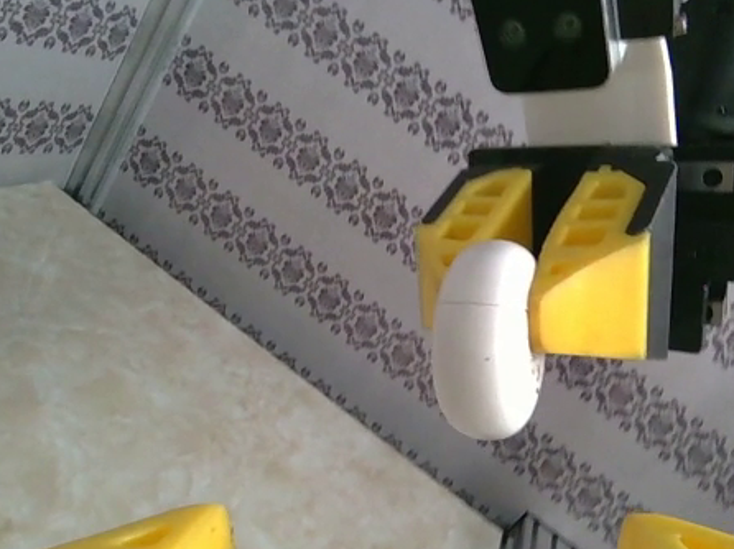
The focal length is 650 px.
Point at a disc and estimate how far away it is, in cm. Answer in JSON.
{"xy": [491, 341], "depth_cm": 14.2}
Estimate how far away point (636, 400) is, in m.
0.773
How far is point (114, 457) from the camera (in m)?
0.526
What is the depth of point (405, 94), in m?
0.750
